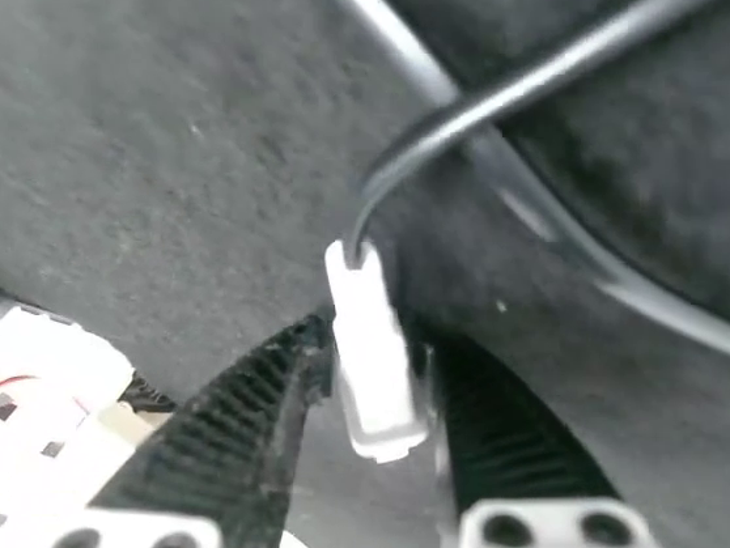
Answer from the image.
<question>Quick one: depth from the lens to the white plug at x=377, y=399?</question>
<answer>roughly 111 millimeters</answer>
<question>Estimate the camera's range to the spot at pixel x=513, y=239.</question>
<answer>roughly 92 millimeters</answer>
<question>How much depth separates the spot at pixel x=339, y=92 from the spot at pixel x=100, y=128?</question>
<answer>roughly 29 millimeters</answer>
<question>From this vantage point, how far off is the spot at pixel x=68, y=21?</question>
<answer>roughly 95 millimeters</answer>
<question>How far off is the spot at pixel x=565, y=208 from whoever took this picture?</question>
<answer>roughly 81 millimeters</answer>
